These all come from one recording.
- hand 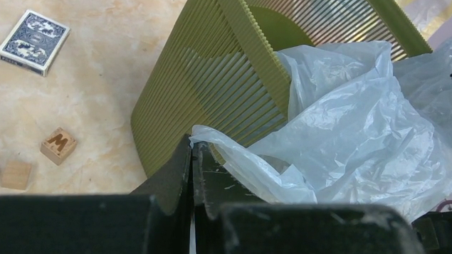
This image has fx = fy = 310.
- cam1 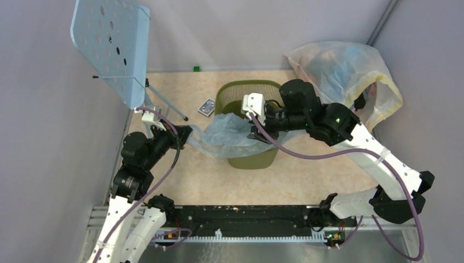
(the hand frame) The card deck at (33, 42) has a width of 68 mm.
